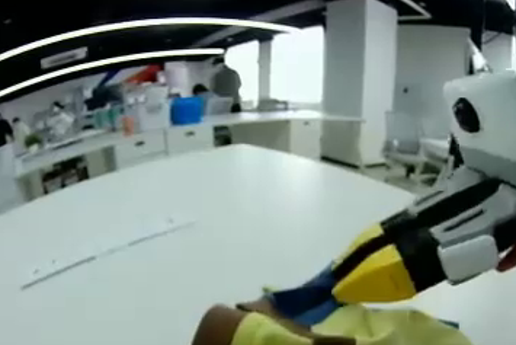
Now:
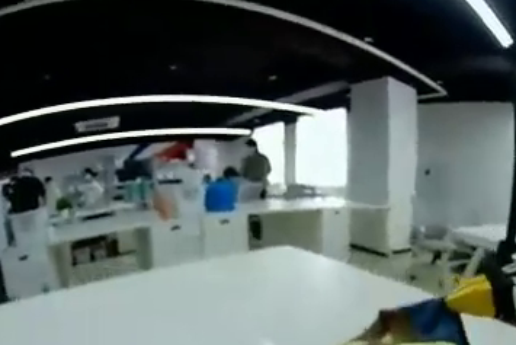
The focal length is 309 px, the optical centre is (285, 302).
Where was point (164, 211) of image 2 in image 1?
[129, 129]
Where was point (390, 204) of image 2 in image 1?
[364, 117]
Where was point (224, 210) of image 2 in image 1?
[190, 123]
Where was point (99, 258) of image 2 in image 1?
[69, 184]
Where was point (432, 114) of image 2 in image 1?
[413, 35]
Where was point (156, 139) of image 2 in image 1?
[125, 65]
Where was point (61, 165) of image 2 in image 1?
[29, 103]
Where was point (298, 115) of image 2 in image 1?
[274, 33]
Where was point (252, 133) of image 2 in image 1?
[225, 52]
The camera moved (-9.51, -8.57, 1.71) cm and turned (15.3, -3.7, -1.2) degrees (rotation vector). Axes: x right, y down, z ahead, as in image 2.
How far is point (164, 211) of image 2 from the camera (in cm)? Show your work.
Match in image 1: (129, 129)
Lens distortion: too large to triangulate
Depth by eye ≈ 222.5 cm
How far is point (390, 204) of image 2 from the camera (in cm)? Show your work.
Match in image 1: (364, 117)
Lens distortion: too large to triangulate
Depth by eye ≈ 369.5 cm
